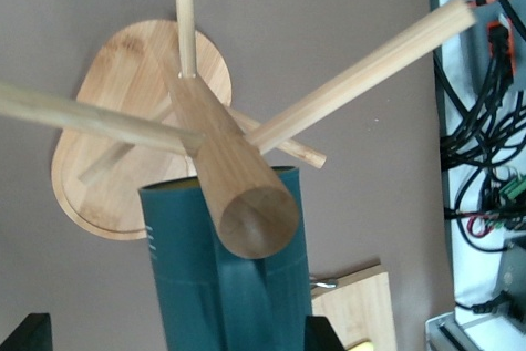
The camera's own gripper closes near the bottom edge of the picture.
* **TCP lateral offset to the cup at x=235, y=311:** right 2.2 cm
